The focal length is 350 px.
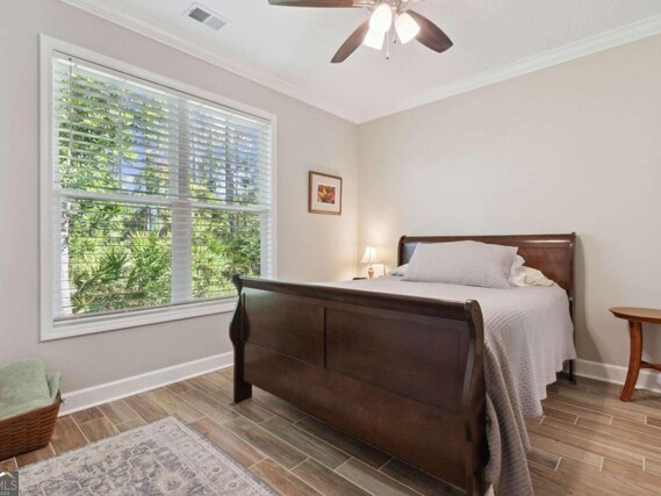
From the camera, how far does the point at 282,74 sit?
10.7 ft

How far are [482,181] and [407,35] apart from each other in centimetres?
179

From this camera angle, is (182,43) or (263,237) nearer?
(182,43)

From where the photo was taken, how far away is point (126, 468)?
5.26ft

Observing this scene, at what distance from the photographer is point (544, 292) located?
254cm

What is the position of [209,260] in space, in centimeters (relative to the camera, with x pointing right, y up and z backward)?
(-104, -11, -295)

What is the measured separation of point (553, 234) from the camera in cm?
300

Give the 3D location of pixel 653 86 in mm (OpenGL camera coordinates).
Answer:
(2331, 1170, -2630)

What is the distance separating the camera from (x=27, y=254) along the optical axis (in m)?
1.99

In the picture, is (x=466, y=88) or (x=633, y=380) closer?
(x=633, y=380)

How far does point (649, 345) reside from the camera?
8.65 ft

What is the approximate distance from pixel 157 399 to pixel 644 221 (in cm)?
371

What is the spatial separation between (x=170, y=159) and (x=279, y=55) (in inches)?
49.9

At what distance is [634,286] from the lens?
270cm

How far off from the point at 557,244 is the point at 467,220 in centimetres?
81

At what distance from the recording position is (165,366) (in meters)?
2.61

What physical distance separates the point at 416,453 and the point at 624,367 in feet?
7.53

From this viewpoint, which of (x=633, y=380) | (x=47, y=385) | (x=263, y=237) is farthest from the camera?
(x=263, y=237)

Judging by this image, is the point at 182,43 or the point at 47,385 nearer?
the point at 47,385

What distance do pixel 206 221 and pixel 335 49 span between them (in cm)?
177

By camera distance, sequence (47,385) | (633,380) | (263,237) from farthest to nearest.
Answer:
1. (263,237)
2. (633,380)
3. (47,385)

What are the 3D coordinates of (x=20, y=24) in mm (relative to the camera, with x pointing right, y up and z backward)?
(-1812, 1301, -1955)

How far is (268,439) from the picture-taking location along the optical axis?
1.87m
